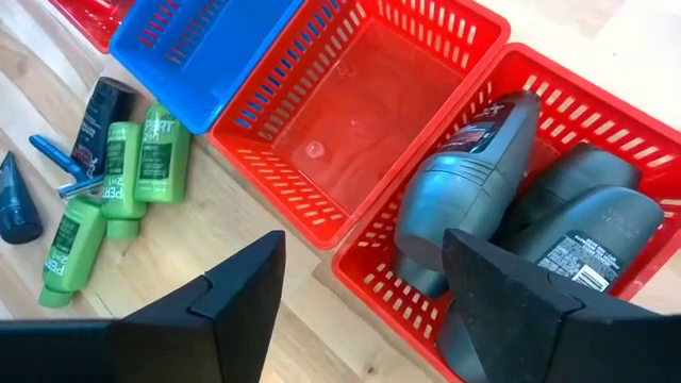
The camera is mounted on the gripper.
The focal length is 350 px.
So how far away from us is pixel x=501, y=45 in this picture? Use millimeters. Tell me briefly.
Pixel x=501, y=45 lies at roughly 172 mm from the camera.

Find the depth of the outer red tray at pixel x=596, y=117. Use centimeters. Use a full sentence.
The outer red tray at pixel x=596, y=117 lies at roughly 17.1 cm from the camera.

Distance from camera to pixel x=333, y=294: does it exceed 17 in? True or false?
False

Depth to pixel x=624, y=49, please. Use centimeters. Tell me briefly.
Measured from the camera, pixel x=624, y=49 is 21.0 cm away.

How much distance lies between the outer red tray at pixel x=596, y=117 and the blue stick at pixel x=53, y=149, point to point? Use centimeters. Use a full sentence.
A string stretched from the outer red tray at pixel x=596, y=117 to the blue stick at pixel x=53, y=149 would measure 43.0 cm.

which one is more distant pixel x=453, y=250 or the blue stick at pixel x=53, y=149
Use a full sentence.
When pixel x=453, y=250 and the blue stick at pixel x=53, y=149 are compared by camera distance, the farther is the blue stick at pixel x=53, y=149.

